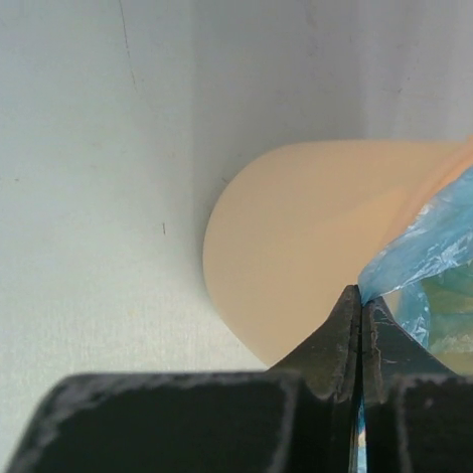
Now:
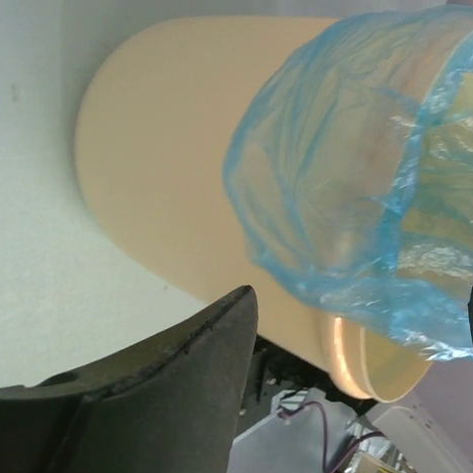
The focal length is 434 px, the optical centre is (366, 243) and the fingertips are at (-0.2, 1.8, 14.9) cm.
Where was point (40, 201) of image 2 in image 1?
[181, 302]
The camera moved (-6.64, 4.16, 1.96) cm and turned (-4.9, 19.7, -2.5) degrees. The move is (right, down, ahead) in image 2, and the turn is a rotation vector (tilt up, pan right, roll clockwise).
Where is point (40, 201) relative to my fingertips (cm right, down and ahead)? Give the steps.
Same point in image 1: (181, 302)
Lens distortion: small
With the camera's turn undone = (181, 302) rotated by (4.9, -19.7, 2.5) degrees = (-35, 260)
Parallax in x = -35 − 40 = -75 px
Pixels from centre = -35 − 366 = -401 px
Depth = (focal length × move right − pixels from centre × move ahead) / parallax = (434 × (-6.64) − (-401) × 1.96) / (-75) = (-2881.76 − (-785.96)) / (-75) = -2095.8 / (-75) = 27.9 cm
Right of the camera ≈ -21.2 cm
Down from the camera ≈ -2.7 cm
From the fingertips = (right, down, depth) − fingertips = (-21.2, -2.7, 27.9) − (-0.2, 1.8, 14.9) = (-21.0, -4.5, 13.0) cm
Between the fingers? no
